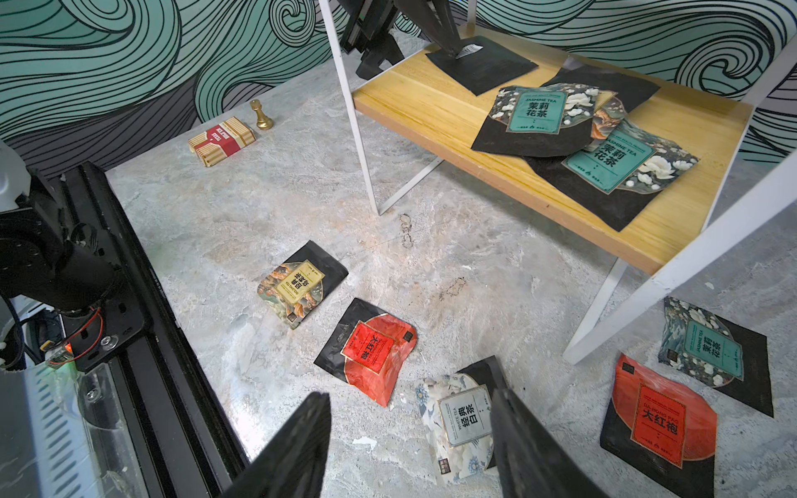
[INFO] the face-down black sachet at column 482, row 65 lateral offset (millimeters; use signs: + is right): 72
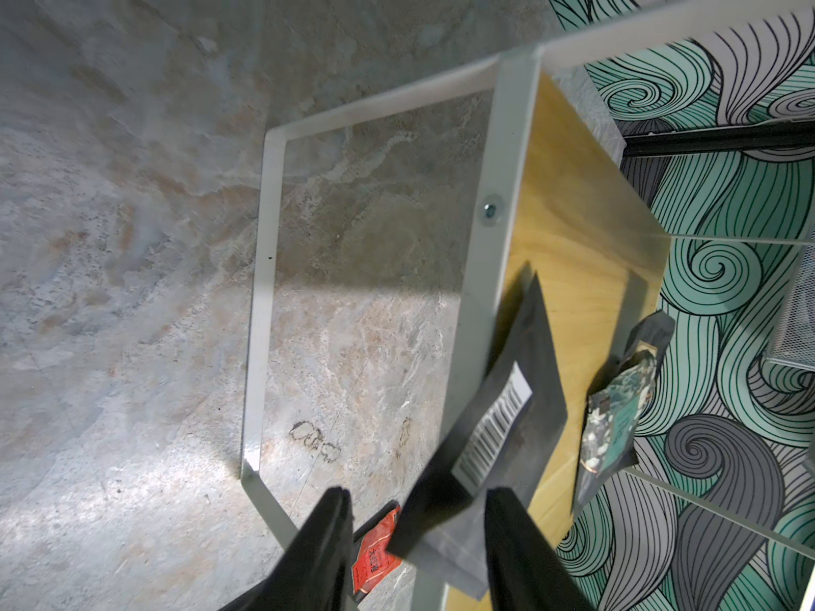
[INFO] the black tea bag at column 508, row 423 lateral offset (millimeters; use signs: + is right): 26
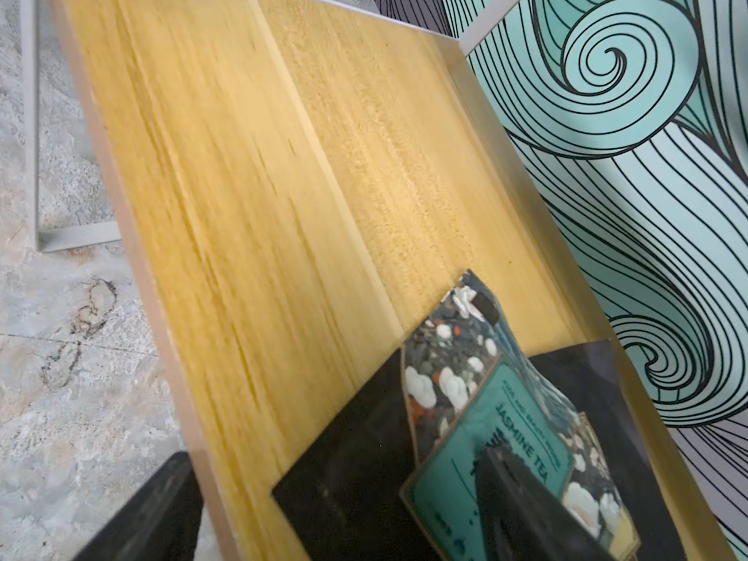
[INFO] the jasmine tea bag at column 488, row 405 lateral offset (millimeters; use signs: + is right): 42
